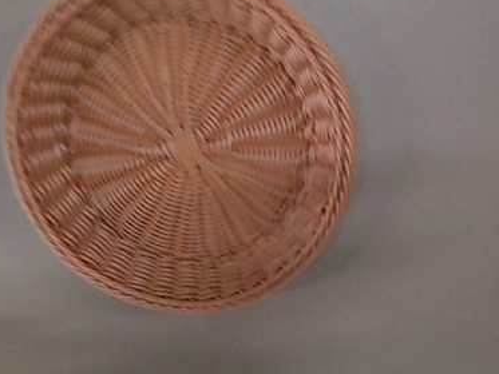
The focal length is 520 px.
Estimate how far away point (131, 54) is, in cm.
44.4
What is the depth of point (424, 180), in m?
0.500
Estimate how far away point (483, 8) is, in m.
0.448
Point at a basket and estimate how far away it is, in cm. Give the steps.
Pixel: (307, 223)
Edge pixels: (4, 135), (353, 135)
Apparent size = 353 − 4 = 349 px
True size ≈ 28.8 cm
Distance = focal length × true size / apparent size = 520 × 28.8 / 349 = 42.9 cm
